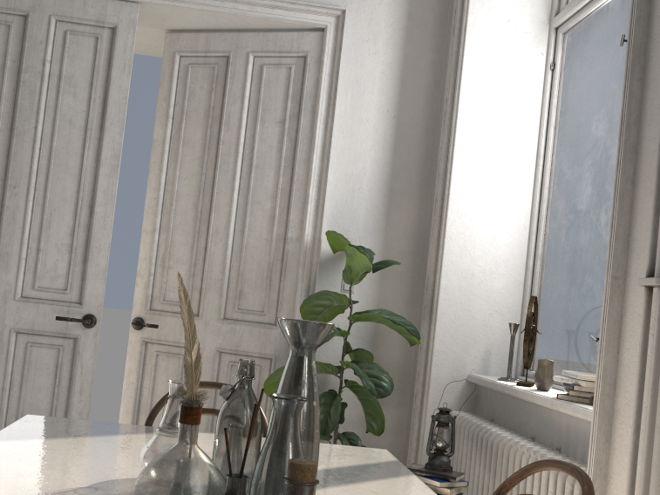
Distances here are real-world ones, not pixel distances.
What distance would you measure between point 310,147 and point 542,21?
1432mm

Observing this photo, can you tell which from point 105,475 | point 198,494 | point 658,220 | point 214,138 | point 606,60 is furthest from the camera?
point 214,138

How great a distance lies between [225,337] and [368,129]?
1470mm

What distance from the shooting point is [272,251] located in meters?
4.48

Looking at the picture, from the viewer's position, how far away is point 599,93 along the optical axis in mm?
3743

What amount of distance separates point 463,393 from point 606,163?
54.4 inches

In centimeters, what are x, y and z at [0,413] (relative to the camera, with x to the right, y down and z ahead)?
(-181, 91, 413)

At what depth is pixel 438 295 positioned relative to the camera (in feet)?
13.6

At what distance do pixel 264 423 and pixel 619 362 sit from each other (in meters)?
1.06

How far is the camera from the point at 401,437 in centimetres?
443

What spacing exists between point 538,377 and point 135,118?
42437mm

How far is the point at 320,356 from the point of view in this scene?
173 inches

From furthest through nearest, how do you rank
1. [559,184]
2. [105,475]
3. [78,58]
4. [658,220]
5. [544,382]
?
[78,58] → [559,184] → [544,382] → [658,220] → [105,475]

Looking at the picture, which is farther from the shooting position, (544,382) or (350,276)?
(350,276)

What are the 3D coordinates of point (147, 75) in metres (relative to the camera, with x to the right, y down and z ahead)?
(-10.14, -9.58, 42.85)

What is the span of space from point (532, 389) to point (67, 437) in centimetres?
220

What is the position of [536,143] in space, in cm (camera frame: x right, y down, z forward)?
(111, -56, 427)

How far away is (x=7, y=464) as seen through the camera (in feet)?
5.30

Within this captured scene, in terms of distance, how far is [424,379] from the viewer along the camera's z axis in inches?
164

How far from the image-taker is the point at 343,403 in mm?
4142

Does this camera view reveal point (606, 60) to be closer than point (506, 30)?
Yes

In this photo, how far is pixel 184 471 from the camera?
1165mm
